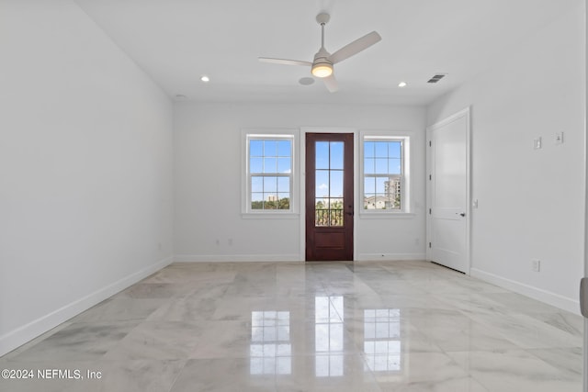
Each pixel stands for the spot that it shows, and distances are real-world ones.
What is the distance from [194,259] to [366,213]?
3255 millimetres

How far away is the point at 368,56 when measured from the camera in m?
3.88

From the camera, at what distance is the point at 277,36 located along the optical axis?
11.2ft

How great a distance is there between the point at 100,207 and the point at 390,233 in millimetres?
4638

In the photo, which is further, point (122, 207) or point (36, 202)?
point (122, 207)

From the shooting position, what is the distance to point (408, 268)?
4973mm

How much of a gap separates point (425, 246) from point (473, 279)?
150 cm

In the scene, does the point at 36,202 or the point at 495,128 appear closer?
the point at 36,202

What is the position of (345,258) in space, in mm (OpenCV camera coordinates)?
(971, 1168, 5719)

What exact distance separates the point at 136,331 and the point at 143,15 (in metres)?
2.95

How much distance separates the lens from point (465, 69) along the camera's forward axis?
4227 mm

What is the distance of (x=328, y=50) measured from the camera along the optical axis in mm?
3684

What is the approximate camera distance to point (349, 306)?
3098mm

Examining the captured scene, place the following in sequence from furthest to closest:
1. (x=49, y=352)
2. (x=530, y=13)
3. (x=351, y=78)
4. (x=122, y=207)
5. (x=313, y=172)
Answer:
(x=313, y=172) → (x=351, y=78) → (x=122, y=207) → (x=530, y=13) → (x=49, y=352)

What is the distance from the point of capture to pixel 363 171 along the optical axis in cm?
577

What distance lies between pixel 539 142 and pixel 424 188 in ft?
8.31

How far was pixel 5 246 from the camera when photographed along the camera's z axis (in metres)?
2.11

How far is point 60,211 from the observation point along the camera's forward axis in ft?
8.66

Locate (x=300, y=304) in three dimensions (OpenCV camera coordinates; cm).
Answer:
(7, 112, 315)

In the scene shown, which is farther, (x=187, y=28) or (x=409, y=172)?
(x=409, y=172)

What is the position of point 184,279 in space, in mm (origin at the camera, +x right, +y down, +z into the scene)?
(-1520, 1157, 4234)

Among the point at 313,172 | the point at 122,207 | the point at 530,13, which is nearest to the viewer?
the point at 530,13

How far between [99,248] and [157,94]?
106 inches
